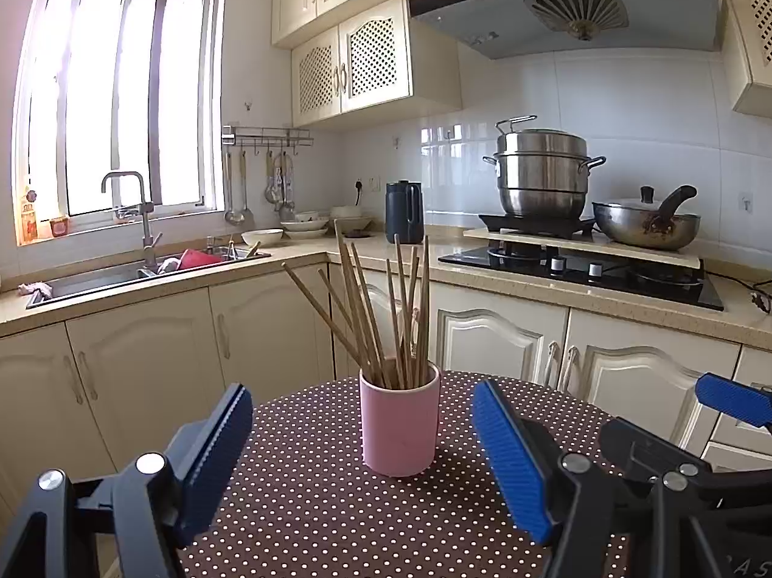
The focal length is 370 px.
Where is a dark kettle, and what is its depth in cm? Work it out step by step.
Pixel: (405, 212)
Edges: (385, 213), (423, 212)
Apparent size = √((423 - 385)² + (213 - 212)²) = 38 px
Real size ≈ 14.0 cm
Depth = focal length × real size / apparent size = 370 × 14.0 / 38 = 136.3 cm
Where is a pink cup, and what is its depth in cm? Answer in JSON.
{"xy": [399, 420], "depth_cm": 34.8}
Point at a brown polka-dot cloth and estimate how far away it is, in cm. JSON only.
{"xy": [358, 566], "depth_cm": 25.5}
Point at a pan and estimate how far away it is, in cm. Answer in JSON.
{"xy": [650, 224], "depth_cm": 65.0}
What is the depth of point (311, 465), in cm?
39.0
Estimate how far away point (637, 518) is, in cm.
6.0
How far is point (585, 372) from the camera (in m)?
0.705
